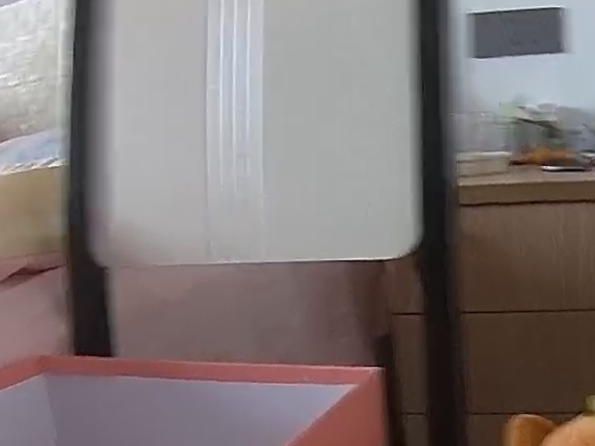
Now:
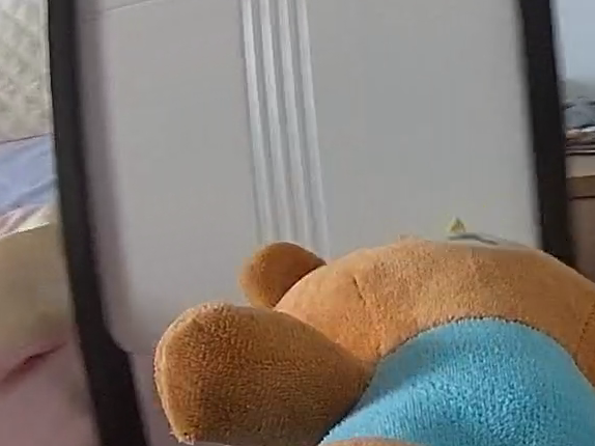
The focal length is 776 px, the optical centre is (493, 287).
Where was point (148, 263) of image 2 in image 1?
[125, 193]
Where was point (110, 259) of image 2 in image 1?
[97, 189]
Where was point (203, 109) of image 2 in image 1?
[177, 71]
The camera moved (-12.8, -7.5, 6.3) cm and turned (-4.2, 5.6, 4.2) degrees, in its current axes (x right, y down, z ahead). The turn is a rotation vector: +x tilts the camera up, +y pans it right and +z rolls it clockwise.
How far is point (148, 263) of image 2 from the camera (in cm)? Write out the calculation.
Same point in image 1: (125, 193)
Lens distortion: too large to triangulate
Depth ≈ 45.3 cm
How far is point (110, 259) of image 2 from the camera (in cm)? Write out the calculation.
Same point in image 1: (97, 189)
Lens distortion: too large to triangulate
Depth ≈ 45.4 cm
